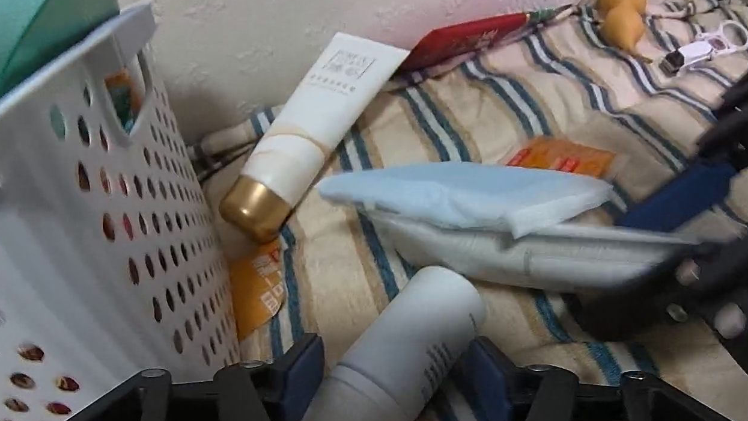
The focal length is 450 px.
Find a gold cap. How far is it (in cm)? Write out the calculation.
Location: (253, 208)
Edges: (228, 191), (280, 227)
Apparent size = √((280 - 228)² + (227 - 191)²) = 63 px
Physical size ≈ 3.8 cm
Depth = focal length · physical size / apparent size = 450 · 3.8 / 63 = 27.1 cm
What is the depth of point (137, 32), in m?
0.126
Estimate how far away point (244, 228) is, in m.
0.253
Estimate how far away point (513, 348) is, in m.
0.179
